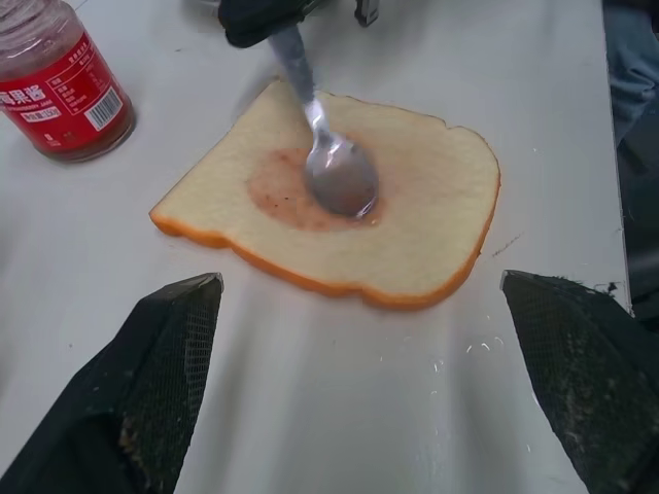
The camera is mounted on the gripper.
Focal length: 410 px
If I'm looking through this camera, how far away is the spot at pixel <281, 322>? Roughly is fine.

It's 0.16 meters away.

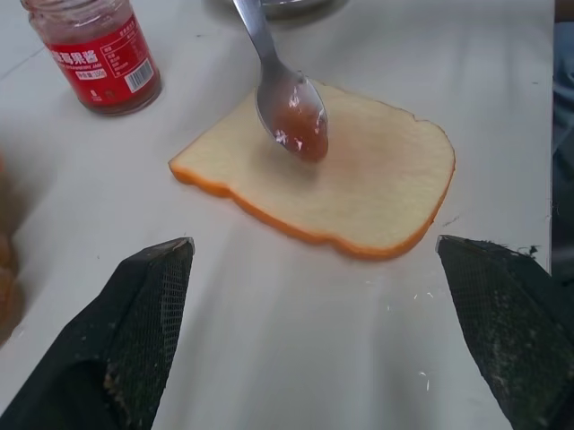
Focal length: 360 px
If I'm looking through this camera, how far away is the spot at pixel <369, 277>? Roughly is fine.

It's 0.16 meters away.

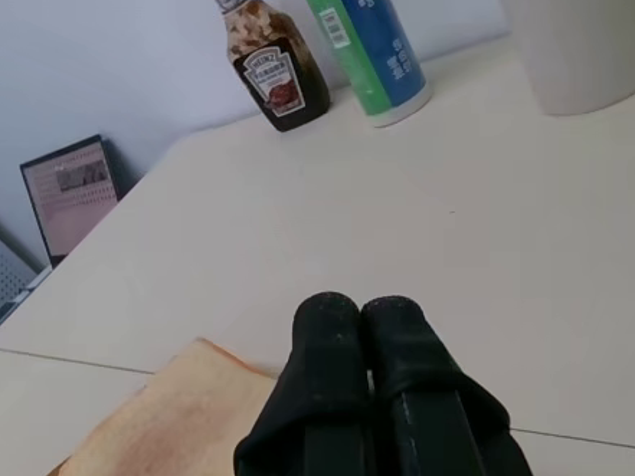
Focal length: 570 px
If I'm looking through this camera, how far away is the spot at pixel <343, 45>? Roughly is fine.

It's 0.47 meters away.

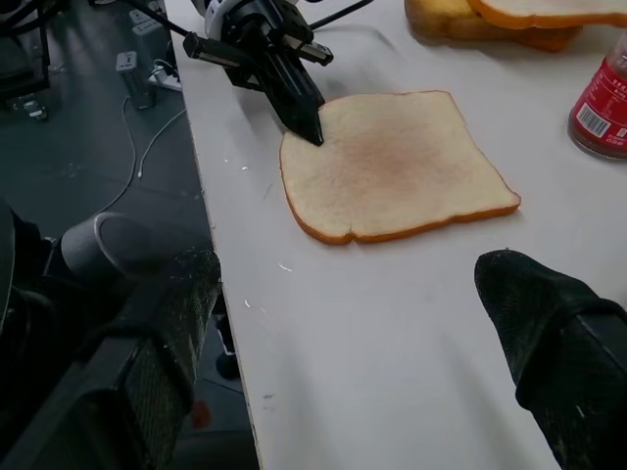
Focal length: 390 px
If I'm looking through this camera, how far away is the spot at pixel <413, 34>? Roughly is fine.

It's 0.35 meters away.

